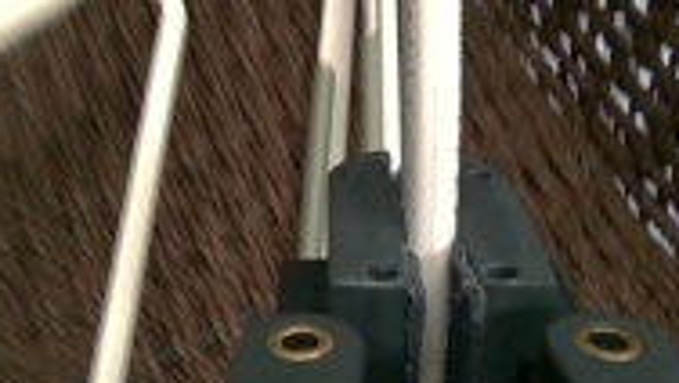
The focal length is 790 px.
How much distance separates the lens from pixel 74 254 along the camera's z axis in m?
0.217

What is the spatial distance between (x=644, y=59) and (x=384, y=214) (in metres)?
0.161

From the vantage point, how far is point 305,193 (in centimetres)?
23.2

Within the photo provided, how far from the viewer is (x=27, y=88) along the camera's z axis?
0.782 ft

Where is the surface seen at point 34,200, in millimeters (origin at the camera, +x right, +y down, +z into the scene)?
(-87, 3, 223)

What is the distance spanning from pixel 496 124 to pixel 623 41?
45 mm

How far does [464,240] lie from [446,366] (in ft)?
0.046

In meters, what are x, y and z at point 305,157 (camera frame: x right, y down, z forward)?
(-0.010, -0.010, 0.237)

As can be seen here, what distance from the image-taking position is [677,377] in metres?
0.067

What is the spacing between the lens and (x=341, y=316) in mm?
80

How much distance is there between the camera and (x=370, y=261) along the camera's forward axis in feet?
0.273

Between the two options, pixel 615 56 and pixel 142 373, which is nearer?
pixel 142 373

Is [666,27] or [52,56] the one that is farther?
[52,56]

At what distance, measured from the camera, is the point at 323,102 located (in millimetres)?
244

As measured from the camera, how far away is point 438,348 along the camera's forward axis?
86 mm

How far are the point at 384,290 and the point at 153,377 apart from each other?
0.469 feet

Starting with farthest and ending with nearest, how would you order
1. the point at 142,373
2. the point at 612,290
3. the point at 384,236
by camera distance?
the point at 612,290
the point at 142,373
the point at 384,236

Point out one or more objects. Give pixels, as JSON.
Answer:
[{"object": "white hanger", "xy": [427, 102]}]
